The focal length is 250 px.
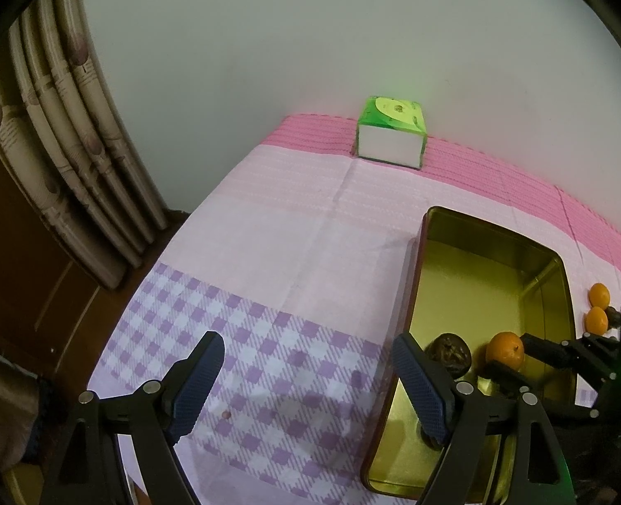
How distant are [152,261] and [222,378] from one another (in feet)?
3.08

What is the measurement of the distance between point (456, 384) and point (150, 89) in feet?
2.71

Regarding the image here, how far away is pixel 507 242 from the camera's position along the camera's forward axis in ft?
0.66

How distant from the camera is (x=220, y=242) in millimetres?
264

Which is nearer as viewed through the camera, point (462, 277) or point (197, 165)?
point (462, 277)

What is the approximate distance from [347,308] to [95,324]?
110.4 cm

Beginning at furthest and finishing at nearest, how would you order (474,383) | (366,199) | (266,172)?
(266,172)
(366,199)
(474,383)

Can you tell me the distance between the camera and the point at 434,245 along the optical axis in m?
0.24

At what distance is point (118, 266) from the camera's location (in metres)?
0.80

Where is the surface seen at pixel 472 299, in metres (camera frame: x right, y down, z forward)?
(0.156, 0.043, 0.205)

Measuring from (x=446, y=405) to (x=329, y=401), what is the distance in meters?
0.12

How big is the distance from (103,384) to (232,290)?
0.18 metres

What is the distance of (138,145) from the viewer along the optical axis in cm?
70.5

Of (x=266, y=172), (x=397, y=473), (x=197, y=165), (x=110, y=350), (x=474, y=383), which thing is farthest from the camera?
(x=197, y=165)

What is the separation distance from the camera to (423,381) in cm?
7.6

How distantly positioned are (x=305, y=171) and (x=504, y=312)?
0.29 metres

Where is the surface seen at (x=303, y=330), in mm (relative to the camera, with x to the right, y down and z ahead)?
(-6, 63, 201)

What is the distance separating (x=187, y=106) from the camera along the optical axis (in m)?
0.52

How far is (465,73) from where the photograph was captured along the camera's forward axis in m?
0.28

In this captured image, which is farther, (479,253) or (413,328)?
(479,253)

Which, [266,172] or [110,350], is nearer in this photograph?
[110,350]

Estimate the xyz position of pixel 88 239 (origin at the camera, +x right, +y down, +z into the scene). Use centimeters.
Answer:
(-78.3, -5.9, 64.2)

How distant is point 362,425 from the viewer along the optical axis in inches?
5.99
